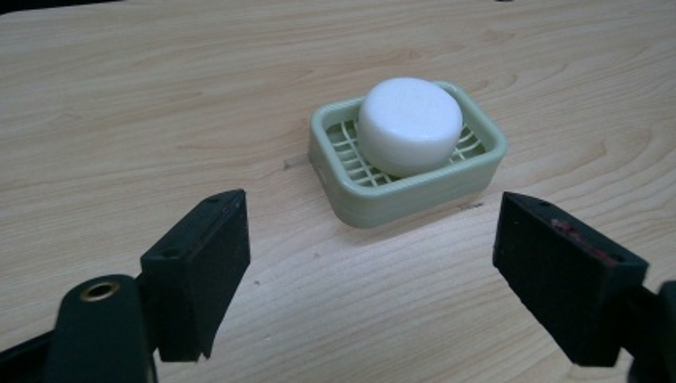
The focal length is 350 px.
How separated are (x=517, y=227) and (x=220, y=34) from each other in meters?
0.343

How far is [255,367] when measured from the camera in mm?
173

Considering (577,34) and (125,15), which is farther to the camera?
(577,34)

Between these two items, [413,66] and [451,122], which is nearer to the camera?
[451,122]

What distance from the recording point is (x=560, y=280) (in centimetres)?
7.4

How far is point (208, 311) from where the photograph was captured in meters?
0.074

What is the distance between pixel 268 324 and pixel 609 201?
25.0cm

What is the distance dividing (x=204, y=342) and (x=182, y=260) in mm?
19

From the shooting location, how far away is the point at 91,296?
0.207ft

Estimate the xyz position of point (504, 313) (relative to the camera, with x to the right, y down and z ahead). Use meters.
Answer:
(0.095, 0.070, 0.197)

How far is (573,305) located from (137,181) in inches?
9.79

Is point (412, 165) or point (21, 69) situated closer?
point (412, 165)

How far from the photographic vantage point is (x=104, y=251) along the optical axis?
20.4 cm

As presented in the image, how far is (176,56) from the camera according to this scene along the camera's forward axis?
317 mm

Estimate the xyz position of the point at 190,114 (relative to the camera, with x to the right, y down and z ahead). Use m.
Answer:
(-0.118, -0.062, 0.275)

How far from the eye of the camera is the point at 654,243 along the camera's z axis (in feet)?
0.753

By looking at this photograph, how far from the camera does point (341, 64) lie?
32.4 centimetres
